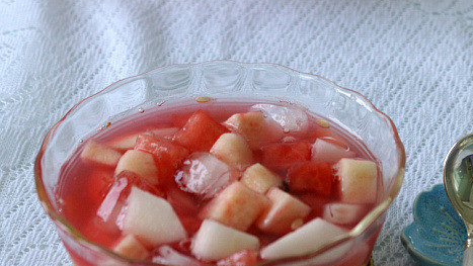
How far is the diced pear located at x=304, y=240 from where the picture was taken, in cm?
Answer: 44.9 cm.
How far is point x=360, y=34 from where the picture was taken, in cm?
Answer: 64.4 cm.
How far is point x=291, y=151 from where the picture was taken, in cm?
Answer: 49.5 cm.
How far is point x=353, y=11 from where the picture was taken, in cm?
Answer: 66.1 cm.
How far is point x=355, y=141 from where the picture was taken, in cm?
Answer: 51.3 cm.
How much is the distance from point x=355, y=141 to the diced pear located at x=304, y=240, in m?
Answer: 0.073 m.
